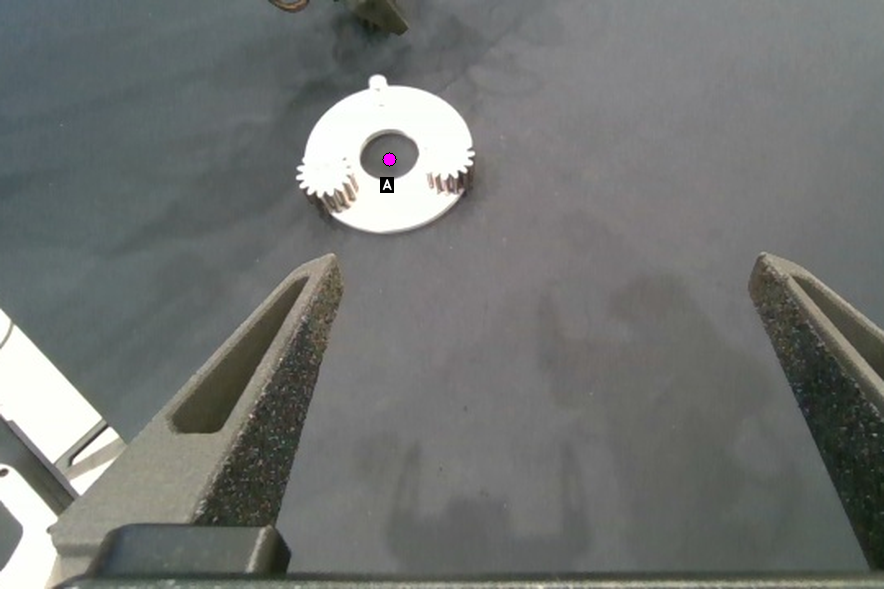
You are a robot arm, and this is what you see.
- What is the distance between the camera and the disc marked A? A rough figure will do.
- 45 centimeters
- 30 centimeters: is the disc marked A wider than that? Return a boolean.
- False
